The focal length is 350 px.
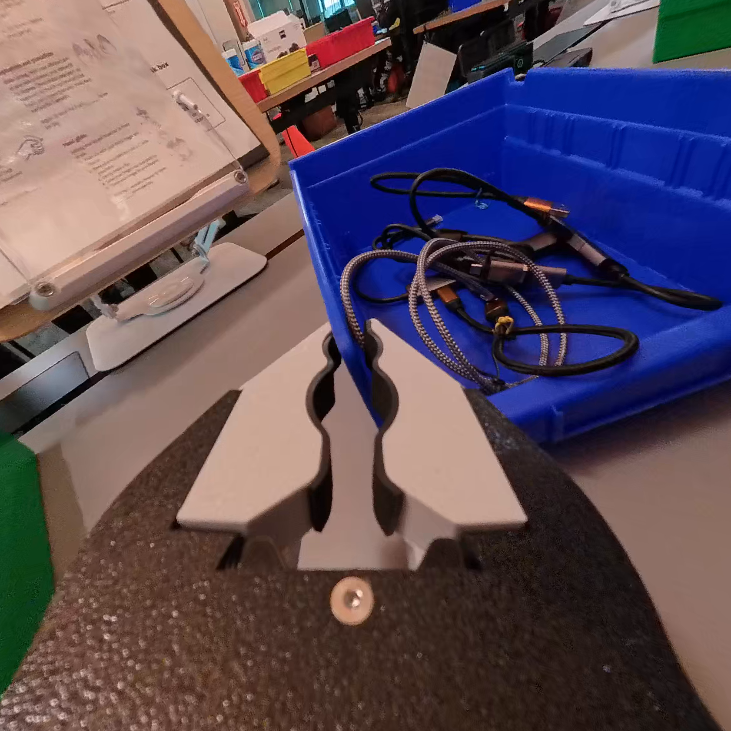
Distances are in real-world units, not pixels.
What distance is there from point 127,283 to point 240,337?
1.843 m

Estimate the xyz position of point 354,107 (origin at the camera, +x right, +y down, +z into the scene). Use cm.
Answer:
(-7.3, -157.9, 212.1)

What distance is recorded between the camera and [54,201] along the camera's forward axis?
10.59 inches

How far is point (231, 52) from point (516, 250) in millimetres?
2431

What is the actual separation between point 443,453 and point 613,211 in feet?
0.879

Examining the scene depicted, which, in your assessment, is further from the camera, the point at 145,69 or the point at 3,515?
the point at 145,69

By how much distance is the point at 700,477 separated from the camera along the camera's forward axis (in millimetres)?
150

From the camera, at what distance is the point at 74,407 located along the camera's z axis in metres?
0.332

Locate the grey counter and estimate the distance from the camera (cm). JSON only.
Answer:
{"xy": [217, 377], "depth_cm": 29.9}

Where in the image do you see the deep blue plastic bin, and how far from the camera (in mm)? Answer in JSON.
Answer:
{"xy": [615, 408], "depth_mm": 151}

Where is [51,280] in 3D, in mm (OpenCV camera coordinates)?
(-238, -64, 257)

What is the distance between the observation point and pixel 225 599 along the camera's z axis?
5.0 centimetres

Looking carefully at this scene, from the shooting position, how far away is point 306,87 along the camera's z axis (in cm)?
158.6

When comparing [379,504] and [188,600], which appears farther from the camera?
[379,504]

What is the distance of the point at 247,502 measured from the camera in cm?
6.7

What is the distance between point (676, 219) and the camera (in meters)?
0.212

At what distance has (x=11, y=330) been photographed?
26.0cm

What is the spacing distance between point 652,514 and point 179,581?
0.173m

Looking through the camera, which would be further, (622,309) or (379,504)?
(622,309)
